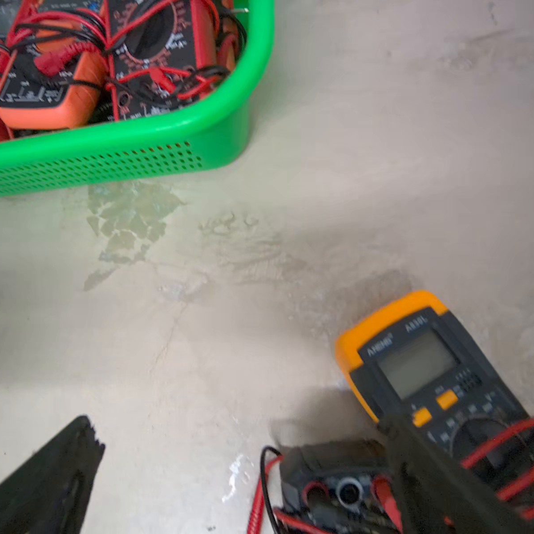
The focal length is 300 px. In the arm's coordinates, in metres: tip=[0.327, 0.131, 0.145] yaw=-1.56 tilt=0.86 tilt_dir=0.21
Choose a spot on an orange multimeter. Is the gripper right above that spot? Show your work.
Orange multimeter: pixel (414, 366)
Going straight down, the gripper lands at: (281, 411)
Gap right in the image ≈ 0.079 m
Gap up in the image ≈ 0.026 m
Image right, in the arm's axes = (cos(yaw), sin(yaw)) = (cos(-1.56), sin(-1.56)) = (0.011, -1.000)
Image up, in the arm's axes = (-sin(yaw), cos(yaw)) = (1.000, 0.011)
Move = gap right × image right + gap up × image up = 0.079 × (0.011, -1.000) + 0.026 × (1.000, 0.011) = (0.027, -0.079) m
Goal = tip + move = (0.327, 0.131) + (0.027, -0.079) = (0.354, 0.052) m
Length of the move = √(0.027² + (-0.079)²) = 0.083 m
Lined up (within 0.02 m)? 0.083 ≥ 0.02, so no
